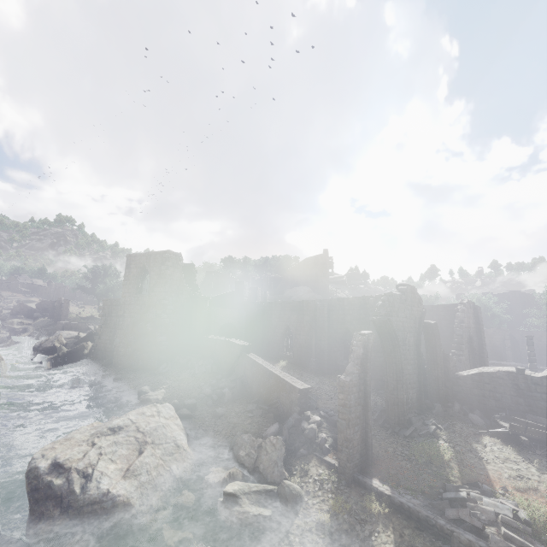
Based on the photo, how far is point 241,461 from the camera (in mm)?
12070

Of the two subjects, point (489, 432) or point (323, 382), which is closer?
point (489, 432)

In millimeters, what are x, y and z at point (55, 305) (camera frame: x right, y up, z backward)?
(-41718, -6123, -52250)

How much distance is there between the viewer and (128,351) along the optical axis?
2650 centimetres

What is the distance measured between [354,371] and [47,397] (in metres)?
23.9

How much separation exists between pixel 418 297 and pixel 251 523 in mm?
14448

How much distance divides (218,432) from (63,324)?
130 ft

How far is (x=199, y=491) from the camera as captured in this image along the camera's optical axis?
11.4 m

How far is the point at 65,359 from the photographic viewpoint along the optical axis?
29.7m

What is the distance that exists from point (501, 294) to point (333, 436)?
179ft

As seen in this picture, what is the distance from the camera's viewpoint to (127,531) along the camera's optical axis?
9.32 metres

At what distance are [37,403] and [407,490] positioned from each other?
82.1ft

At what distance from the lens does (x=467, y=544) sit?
25.5 ft

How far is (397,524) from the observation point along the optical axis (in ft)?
29.2

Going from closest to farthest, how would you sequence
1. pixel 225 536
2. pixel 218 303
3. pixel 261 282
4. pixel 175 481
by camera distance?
1. pixel 225 536
2. pixel 175 481
3. pixel 218 303
4. pixel 261 282

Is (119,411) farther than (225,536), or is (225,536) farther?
(119,411)

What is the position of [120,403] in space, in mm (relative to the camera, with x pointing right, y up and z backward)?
(-10869, -9286, -19484)

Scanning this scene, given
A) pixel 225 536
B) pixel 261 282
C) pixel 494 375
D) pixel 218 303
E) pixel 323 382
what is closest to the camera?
pixel 225 536

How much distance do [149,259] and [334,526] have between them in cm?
2533

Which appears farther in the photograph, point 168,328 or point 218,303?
point 218,303

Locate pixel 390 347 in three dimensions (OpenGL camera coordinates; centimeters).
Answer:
(615, -389, -1441)

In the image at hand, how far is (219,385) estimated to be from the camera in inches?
772

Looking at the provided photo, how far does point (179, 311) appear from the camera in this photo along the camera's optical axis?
27609 mm
